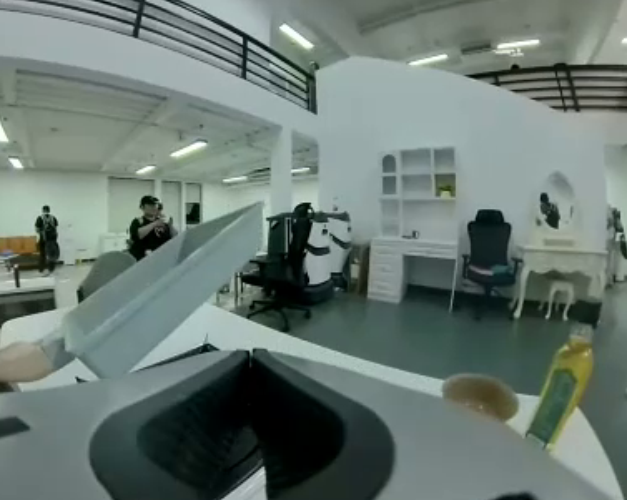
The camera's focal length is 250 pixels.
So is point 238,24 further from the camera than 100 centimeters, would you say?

Yes

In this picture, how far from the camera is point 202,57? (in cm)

242.0 centimeters or so.

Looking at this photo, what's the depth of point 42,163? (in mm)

3175 millimeters from the camera.

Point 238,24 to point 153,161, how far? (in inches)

Roughly 129.9 inches in a straight line.

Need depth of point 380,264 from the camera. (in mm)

Looks like 3066 millimeters.

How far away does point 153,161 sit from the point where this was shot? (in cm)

Around 445.5 centimeters.

